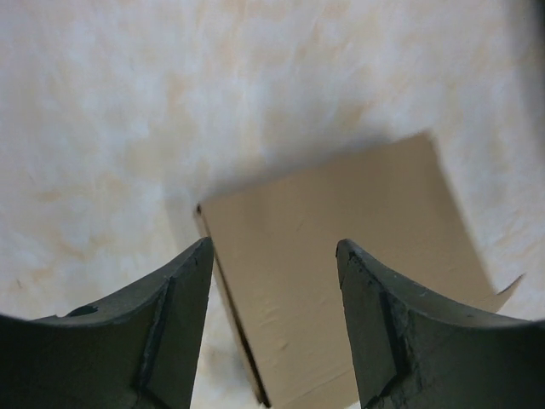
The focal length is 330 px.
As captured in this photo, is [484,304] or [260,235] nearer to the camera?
[260,235]

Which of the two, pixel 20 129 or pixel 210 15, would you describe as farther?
pixel 210 15

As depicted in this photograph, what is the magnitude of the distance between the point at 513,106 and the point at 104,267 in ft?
1.859

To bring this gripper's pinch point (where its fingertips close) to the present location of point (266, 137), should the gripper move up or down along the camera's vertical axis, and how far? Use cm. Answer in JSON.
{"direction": "up", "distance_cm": 9.3}

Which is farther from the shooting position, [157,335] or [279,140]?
[279,140]

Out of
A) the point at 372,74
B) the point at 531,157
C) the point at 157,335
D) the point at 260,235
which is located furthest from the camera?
the point at 531,157

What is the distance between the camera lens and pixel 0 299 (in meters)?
0.291

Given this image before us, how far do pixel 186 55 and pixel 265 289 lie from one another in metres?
0.248

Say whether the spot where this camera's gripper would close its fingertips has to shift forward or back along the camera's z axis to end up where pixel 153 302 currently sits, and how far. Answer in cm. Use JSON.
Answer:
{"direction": "back", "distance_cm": 6.8}

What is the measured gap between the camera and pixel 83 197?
31.1 cm

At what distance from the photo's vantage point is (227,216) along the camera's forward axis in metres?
0.288

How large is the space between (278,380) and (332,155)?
0.241 metres

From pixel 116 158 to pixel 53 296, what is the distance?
140mm

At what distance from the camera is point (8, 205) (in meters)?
0.294

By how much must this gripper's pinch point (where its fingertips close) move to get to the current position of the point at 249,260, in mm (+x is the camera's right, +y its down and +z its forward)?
(-24, 29, 138)

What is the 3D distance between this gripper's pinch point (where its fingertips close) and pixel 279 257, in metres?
0.148

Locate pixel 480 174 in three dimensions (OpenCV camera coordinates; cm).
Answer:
(28.0, -4.2, 45.3)

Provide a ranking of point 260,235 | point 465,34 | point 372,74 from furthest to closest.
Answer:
point 465,34 > point 372,74 > point 260,235

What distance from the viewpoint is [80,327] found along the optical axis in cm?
5.1

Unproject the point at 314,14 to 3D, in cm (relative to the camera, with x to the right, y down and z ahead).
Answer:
(4.4, -22.3, 38.5)

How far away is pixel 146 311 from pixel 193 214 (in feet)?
0.889

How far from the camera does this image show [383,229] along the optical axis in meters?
0.330

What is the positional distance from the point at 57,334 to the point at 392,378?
0.237 feet

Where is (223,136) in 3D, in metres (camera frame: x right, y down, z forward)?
(-0.056, -0.072, 0.351)

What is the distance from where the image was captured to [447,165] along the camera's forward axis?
437mm

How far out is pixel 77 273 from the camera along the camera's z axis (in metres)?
0.308

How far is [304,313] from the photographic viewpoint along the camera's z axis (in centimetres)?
29.1
